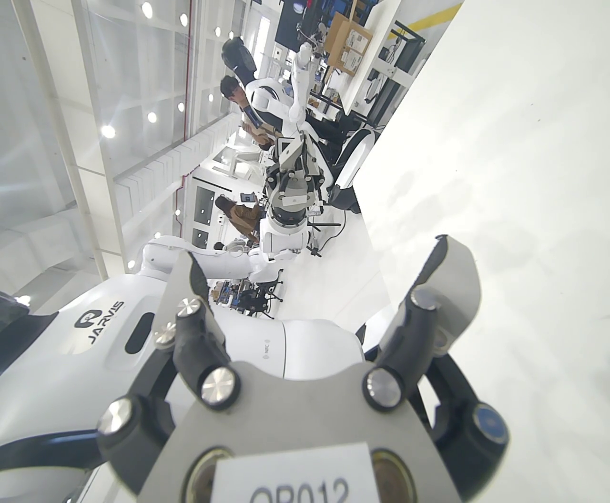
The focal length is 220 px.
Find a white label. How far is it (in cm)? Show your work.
Pixel: (337, 474)
Endpoints: (215, 472), (373, 472)
Apparent size = 373 − 215 = 158 px
True size ≈ 3.3 cm
Depth = focal length × true size ÷ apparent size = 220 × 3.3 ÷ 158 = 4.6 cm
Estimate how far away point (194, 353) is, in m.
0.065
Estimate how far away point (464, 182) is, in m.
0.290
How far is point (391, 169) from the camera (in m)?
0.477
